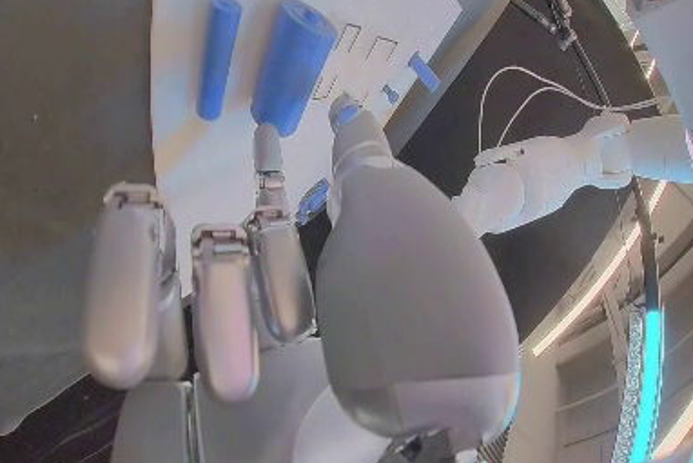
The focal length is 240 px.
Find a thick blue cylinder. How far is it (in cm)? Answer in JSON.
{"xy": [302, 39], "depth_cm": 10.7}
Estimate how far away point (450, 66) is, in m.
0.492
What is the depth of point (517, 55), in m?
0.524
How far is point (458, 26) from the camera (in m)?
0.333
